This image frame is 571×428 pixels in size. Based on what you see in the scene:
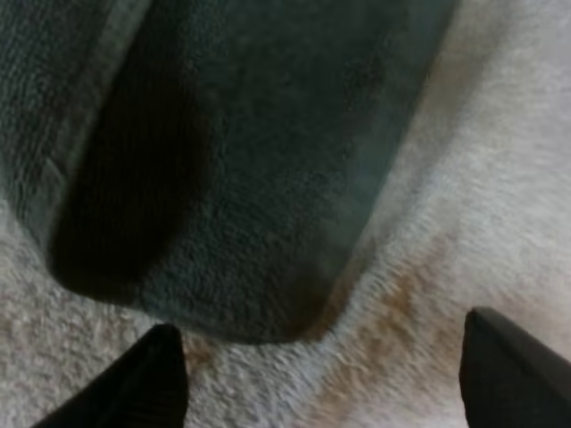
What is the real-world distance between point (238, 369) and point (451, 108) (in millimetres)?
112

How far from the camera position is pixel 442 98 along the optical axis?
0.173 meters

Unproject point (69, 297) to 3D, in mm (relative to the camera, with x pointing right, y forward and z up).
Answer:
(-76, 182, -25)

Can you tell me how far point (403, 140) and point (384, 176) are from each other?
14 millimetres

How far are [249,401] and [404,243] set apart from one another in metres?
0.076

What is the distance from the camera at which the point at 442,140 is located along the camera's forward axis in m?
0.175

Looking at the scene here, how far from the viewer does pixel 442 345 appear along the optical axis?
0.611 feet

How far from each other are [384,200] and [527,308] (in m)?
0.062

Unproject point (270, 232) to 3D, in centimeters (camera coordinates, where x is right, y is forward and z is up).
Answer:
(-0.8, 16.2, -0.3)

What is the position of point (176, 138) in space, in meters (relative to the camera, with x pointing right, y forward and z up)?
(-0.035, 0.157, 0.024)

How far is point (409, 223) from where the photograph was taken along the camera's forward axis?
18.0cm

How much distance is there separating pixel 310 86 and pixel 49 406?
0.140m

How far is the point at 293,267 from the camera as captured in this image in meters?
0.164

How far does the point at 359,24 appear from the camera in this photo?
0.504 ft

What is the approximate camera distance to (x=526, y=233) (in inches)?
7.12

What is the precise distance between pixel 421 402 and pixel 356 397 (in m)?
0.023

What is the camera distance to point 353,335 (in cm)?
18.6

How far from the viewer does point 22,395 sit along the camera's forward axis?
18.8 cm
